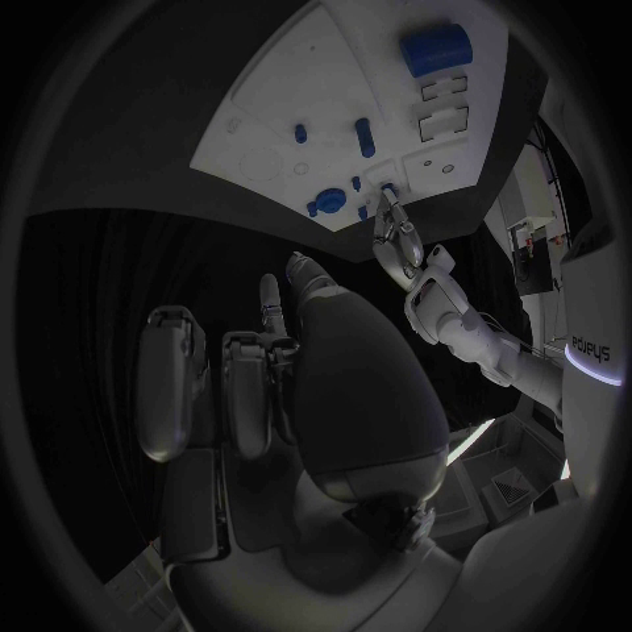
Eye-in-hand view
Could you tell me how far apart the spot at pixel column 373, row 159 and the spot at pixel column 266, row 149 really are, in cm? About 16.3 cm.
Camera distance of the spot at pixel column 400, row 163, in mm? Around 231 mm.
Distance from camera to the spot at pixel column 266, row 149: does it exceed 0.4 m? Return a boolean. False
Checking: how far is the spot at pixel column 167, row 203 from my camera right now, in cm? Depth: 22.6 cm.
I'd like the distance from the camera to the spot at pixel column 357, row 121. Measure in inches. Its depth is about 6.0 in.
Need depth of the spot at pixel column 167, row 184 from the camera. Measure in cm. 19.1 cm or so.
